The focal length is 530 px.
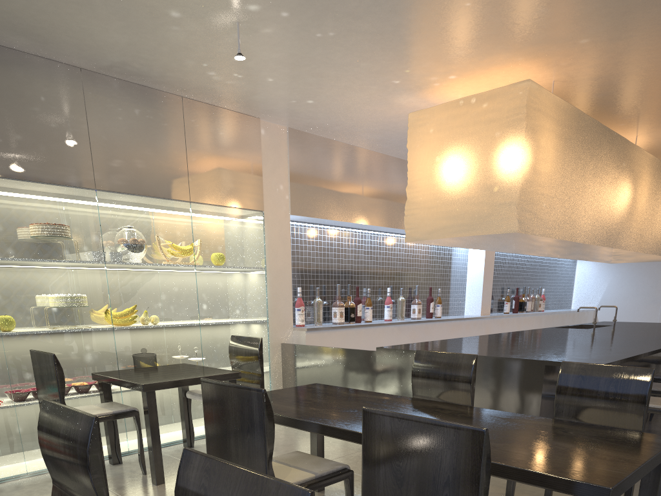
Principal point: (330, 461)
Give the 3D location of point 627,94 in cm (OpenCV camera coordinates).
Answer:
(104, -129, 186)

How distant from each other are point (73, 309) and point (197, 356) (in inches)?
19.3

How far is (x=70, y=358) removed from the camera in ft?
5.77

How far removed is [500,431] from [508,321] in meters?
3.05

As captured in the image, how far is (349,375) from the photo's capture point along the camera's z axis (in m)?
2.16

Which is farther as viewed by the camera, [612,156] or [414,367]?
[612,156]

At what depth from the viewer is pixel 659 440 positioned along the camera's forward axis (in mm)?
921

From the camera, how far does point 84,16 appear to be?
132 cm

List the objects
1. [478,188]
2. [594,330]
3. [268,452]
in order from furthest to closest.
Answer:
1. [594,330]
2. [478,188]
3. [268,452]

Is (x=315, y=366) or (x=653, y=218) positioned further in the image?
(x=653, y=218)

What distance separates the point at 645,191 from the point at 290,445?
2043mm

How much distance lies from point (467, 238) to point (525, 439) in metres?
1.64

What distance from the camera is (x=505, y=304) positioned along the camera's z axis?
12.8ft

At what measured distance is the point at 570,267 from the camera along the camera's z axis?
15.8 feet

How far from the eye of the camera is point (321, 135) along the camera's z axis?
232 centimetres

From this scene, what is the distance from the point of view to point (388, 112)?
202 cm

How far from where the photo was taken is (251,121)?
2.06 m

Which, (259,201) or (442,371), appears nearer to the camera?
(442,371)

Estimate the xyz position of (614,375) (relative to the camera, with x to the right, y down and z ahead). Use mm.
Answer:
(615, -186, 1149)

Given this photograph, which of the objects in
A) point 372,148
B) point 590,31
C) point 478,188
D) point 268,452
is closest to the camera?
point 268,452

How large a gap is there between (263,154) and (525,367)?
1.38 metres

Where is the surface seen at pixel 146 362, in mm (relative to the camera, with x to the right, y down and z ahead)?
(-676, -364, 1955)

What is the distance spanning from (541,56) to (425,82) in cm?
37
